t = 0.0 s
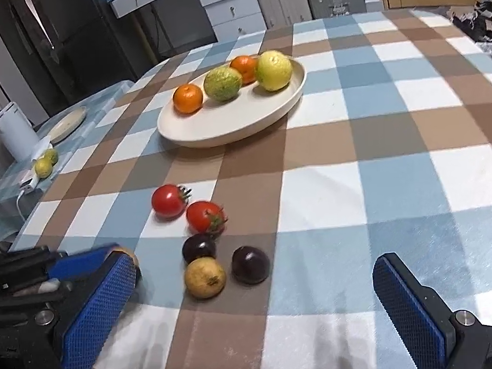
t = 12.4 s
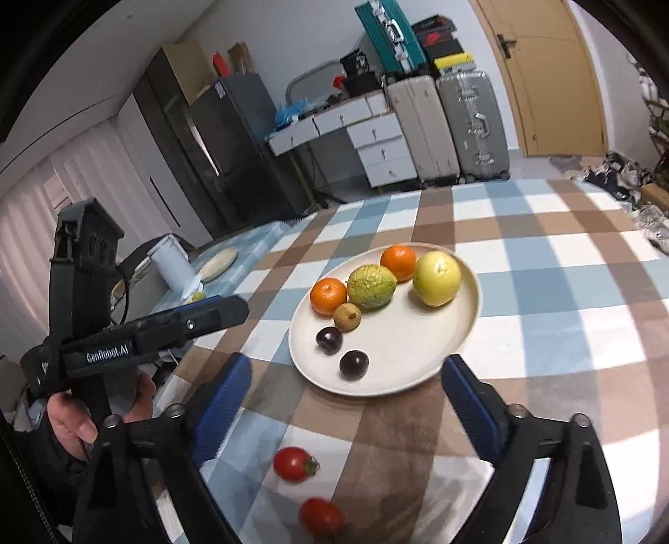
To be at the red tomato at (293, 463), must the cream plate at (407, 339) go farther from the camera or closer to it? Closer.
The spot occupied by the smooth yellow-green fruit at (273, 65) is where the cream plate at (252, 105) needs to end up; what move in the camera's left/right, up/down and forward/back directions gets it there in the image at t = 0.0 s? Right 2.5 cm, then up 4.6 cm, then back 2.0 cm.
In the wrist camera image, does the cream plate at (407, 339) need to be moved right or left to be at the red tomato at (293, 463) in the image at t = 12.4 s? Left.
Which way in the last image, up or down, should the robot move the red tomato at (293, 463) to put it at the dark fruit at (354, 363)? Up.
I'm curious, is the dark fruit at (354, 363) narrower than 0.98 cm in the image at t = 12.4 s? No.
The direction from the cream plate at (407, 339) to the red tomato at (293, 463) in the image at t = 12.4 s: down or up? Down.
